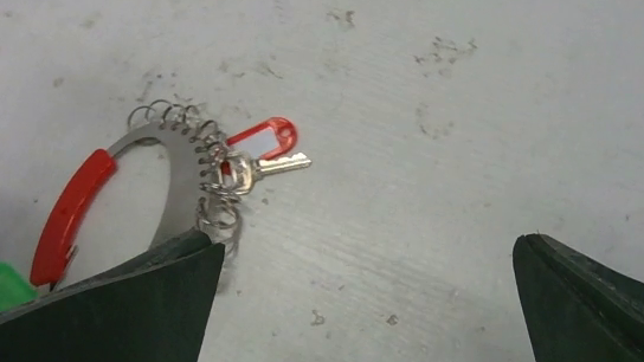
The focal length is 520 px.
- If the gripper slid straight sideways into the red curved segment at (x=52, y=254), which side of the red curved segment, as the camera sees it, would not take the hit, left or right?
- left
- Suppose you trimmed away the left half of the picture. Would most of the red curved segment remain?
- no
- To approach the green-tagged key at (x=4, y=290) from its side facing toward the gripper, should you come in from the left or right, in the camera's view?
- right
